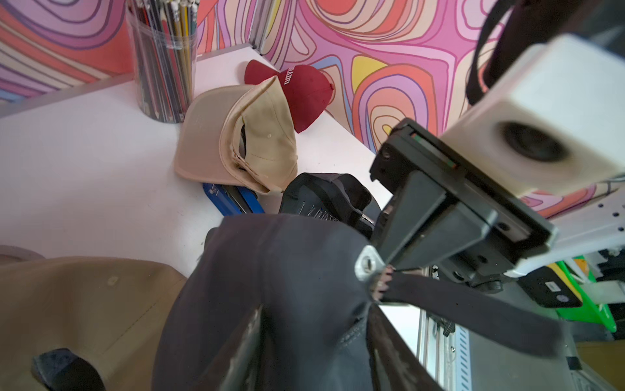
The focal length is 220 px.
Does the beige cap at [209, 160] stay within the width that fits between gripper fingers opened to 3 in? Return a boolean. False
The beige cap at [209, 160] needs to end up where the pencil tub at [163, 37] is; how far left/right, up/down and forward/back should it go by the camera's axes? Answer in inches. Left by 1.2 in / up by 5.7 in / back by 2.5 in
